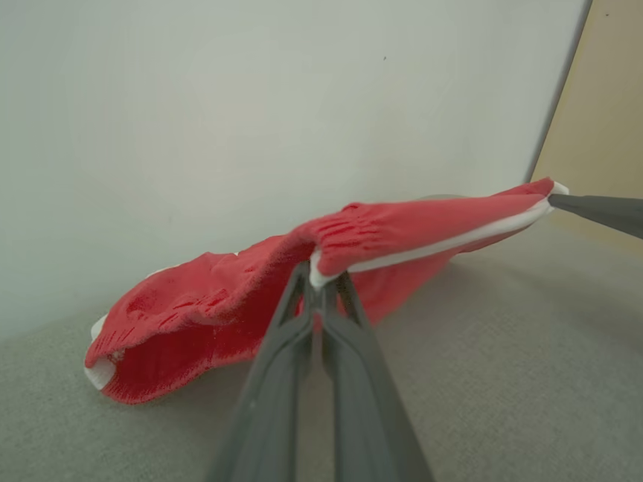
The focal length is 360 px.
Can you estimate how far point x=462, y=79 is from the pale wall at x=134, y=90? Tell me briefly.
distance from the pale wall at x=134, y=90 to point x=462, y=79 is roughly 0.672 metres
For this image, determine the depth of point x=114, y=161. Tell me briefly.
The depth of point x=114, y=161 is 0.396 metres.
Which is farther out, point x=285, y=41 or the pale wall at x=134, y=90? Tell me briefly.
Of point x=285, y=41 and the pale wall at x=134, y=90, the one sitting further away is point x=285, y=41.
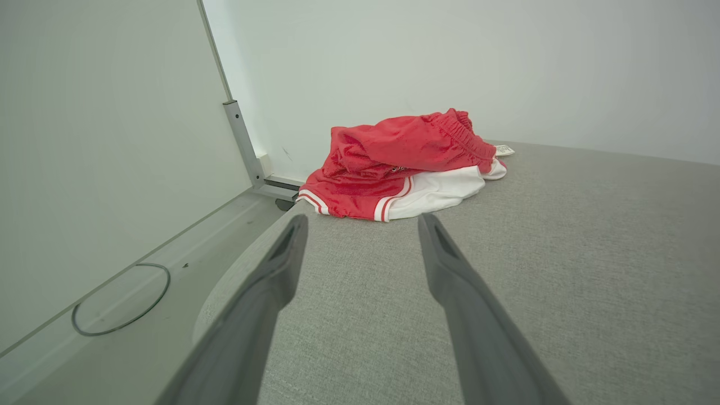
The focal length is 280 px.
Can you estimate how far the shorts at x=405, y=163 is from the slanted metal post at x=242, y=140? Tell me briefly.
distance from the slanted metal post at x=242, y=140 to the shorts at x=405, y=163 is roughly 0.766 metres
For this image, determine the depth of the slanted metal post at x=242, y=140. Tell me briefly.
The depth of the slanted metal post at x=242, y=140 is 0.901 metres.
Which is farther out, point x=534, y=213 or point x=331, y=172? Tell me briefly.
Of point x=534, y=213 and point x=331, y=172, the one sitting further away is point x=331, y=172.
